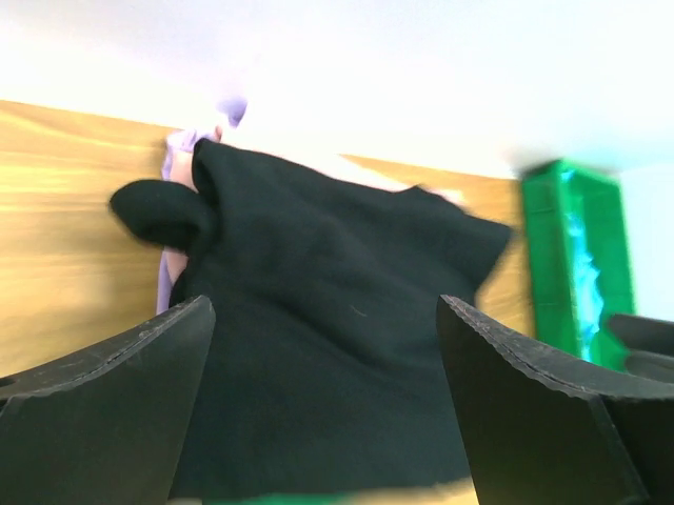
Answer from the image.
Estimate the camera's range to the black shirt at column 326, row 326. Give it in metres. 0.229
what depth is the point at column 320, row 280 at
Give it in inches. 9.0
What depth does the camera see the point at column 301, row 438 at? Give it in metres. 0.217
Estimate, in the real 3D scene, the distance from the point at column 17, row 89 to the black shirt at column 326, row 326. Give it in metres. 0.210
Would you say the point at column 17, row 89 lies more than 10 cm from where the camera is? yes
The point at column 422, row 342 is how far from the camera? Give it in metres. 0.268
